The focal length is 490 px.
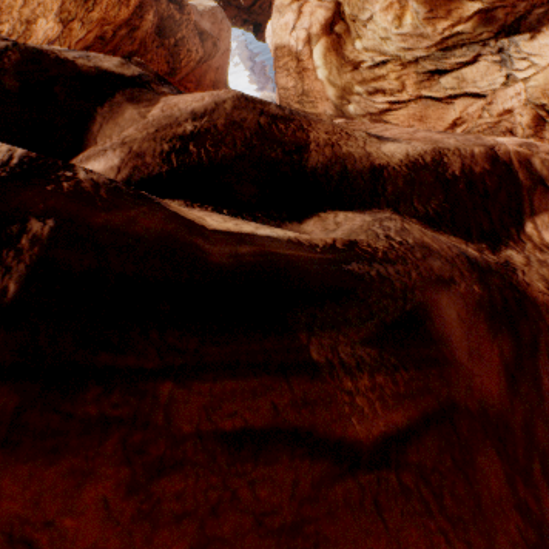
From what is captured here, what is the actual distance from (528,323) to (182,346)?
3.39m

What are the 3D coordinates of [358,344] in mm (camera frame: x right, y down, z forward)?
(592, 458, 3500)

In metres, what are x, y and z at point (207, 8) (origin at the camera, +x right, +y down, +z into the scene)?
(-6.35, -25.46, 44.09)

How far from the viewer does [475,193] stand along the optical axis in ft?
19.4

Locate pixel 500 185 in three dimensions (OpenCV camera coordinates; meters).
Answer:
(2.88, -1.15, 6.04)

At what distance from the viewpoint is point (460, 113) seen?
899 inches

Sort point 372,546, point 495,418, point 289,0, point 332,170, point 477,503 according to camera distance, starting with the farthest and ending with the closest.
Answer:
1. point 289,0
2. point 332,170
3. point 495,418
4. point 477,503
5. point 372,546

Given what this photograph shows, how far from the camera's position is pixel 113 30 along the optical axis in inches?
1230

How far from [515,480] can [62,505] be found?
3.26 m

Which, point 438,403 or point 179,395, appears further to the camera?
point 438,403

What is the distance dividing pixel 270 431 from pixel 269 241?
4.79 ft

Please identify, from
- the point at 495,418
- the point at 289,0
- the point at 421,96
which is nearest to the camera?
the point at 495,418

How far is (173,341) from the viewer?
2727mm

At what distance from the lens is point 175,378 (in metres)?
2.60

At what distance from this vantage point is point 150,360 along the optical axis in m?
2.56

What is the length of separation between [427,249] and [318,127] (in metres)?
2.44

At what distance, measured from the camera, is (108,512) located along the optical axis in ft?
7.66

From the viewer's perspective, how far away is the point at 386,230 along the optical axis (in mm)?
4669

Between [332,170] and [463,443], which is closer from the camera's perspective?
[463,443]

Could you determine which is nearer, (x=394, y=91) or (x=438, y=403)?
(x=438, y=403)

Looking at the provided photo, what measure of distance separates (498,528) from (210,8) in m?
49.7

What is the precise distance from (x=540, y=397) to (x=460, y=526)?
1626mm

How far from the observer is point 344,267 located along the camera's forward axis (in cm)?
384
